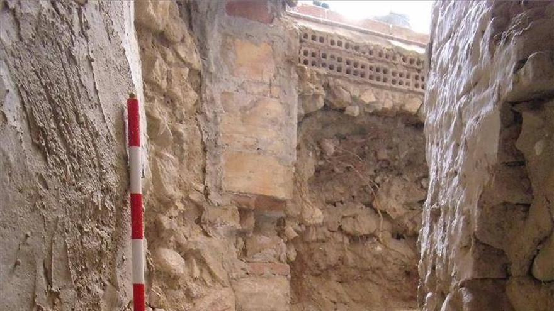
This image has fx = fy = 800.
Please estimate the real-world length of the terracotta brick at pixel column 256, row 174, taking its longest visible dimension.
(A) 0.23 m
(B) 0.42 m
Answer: A
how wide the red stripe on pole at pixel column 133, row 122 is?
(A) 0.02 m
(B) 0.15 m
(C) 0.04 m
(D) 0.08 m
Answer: A
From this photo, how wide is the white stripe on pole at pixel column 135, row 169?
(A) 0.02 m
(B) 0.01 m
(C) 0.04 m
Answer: A
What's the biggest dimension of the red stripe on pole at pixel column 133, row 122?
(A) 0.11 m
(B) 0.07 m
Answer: A
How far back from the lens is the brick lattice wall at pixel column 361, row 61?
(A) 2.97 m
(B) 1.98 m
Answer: A
